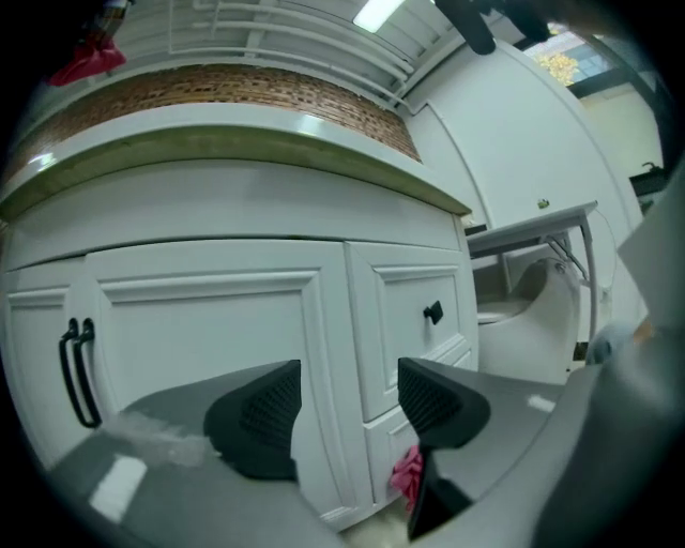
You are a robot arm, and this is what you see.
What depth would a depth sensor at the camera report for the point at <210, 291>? 11.0 centimeters
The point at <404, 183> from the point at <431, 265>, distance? 13.7 centimeters
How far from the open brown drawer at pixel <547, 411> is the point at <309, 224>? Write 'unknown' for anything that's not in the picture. unknown
